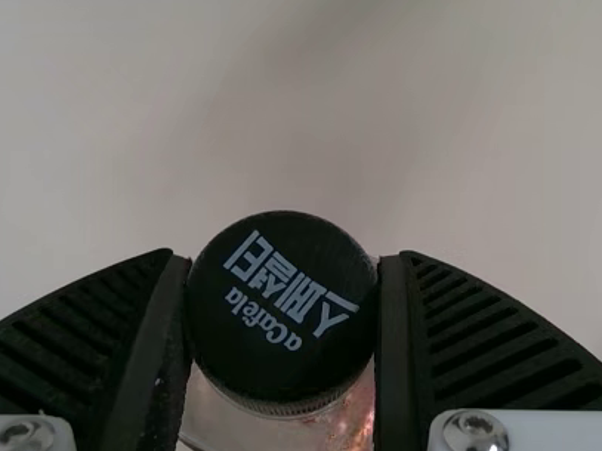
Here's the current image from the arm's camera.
### How far does the camera sit from point (x=346, y=256), in cm? Just the number.
11.8

### What's the camera's distance to point (x=445, y=28), in cm? Just the number.
38.6

### Say the depth of point (x=264, y=399). (Unit: cm) Just the number.
11.1

